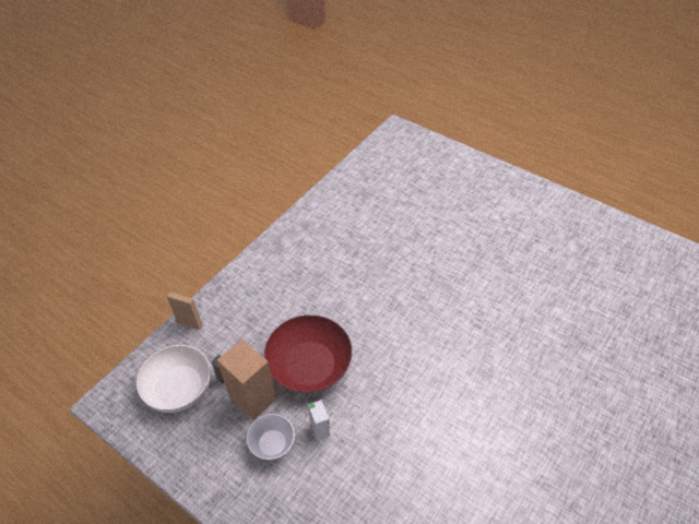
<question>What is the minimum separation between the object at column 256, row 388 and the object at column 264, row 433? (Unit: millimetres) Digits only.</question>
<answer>17</answer>
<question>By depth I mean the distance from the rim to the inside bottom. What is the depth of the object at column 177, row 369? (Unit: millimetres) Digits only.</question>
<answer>38</answer>
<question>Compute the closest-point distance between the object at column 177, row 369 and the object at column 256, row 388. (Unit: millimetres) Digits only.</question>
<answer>37</answer>
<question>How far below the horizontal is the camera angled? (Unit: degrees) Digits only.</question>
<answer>50</answer>
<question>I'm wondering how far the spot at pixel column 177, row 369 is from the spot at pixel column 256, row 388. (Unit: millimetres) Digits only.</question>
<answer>216</answer>
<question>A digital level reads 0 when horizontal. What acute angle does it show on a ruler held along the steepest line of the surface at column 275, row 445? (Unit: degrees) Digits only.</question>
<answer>1</answer>
